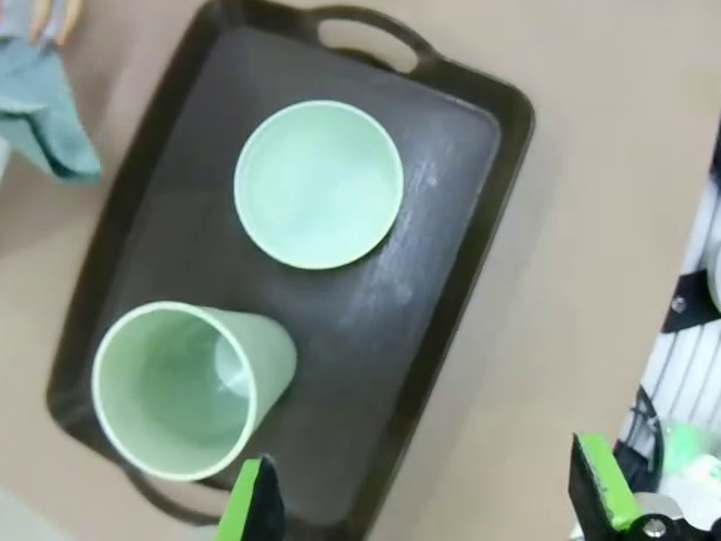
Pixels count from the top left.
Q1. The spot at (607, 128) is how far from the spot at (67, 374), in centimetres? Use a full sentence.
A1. The segment joining the spot at (67, 374) and the spot at (607, 128) has a length of 49.1 cm.

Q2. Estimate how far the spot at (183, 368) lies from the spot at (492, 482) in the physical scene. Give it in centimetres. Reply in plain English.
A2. Straight-line distance, the spot at (492, 482) to the spot at (183, 368): 24.7 cm.

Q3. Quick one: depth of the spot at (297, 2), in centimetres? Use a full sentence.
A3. The camera depth at the spot at (297, 2) is 42.2 cm.

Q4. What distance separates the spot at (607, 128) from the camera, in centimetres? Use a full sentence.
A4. The depth of the spot at (607, 128) is 40.1 cm.

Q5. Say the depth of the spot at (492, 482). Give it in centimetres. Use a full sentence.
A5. Along the camera's viewing axis, the spot at (492, 482) is 39.6 cm out.

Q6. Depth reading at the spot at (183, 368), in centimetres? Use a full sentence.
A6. By my estimate, the spot at (183, 368) is 35.1 cm from the camera.

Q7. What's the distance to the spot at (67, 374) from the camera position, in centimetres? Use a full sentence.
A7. From the lens, the spot at (67, 374) is about 40.7 cm away.

